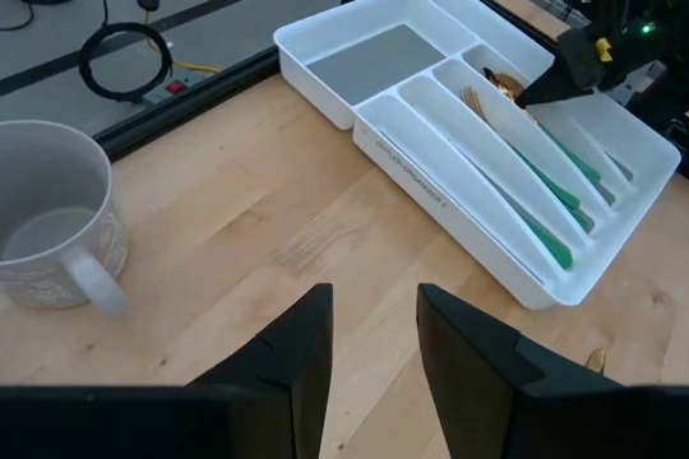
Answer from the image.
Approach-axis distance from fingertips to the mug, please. 7.6 inches more.
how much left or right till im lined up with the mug Something like 9.7 inches left.
